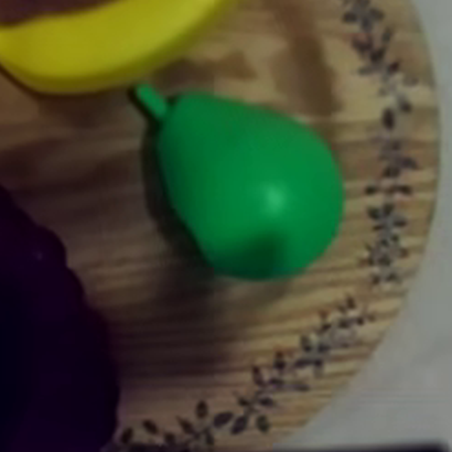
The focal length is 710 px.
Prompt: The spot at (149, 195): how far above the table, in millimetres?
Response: 0

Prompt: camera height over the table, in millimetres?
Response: 311

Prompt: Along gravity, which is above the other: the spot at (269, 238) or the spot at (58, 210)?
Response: spot at (269, 238)

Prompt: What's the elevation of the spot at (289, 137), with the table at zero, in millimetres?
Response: 54

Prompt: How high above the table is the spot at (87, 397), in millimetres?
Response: 49

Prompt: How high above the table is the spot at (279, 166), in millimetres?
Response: 60

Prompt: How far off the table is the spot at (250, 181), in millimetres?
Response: 58

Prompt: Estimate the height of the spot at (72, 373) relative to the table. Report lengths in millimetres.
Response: 50

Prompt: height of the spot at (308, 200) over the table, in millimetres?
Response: 59

